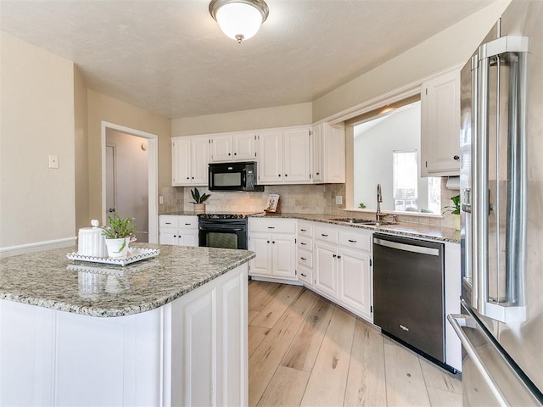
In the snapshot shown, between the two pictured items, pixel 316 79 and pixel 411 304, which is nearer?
pixel 411 304

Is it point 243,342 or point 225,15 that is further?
point 225,15

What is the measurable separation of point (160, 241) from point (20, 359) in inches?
129

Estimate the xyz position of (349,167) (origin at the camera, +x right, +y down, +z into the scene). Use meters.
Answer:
(1.03, -0.47, 3.73)

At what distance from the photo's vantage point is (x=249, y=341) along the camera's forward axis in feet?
7.47

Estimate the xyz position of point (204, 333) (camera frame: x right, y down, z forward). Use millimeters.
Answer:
(-257, 496, 1088)

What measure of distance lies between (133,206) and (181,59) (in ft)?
11.1

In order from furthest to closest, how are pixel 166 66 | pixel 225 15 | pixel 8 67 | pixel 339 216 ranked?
1. pixel 339 216
2. pixel 166 66
3. pixel 8 67
4. pixel 225 15

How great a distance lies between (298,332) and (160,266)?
160cm

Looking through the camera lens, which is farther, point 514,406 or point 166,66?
point 166,66

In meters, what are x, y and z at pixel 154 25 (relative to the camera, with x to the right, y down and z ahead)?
(-0.84, -1.29, 2.07)

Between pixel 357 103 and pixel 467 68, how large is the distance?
2.01m

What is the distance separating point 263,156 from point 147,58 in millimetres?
1899

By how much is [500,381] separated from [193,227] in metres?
3.73

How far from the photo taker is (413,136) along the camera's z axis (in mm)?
4910

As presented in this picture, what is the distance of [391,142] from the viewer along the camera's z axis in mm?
5129

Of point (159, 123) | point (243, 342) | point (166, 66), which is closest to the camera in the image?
point (243, 342)

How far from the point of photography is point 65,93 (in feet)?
8.51

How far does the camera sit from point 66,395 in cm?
101

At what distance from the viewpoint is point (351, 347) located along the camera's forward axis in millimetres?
2197

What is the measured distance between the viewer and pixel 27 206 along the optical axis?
2293mm

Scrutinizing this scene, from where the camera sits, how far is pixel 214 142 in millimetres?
4348

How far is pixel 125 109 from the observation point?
3754mm
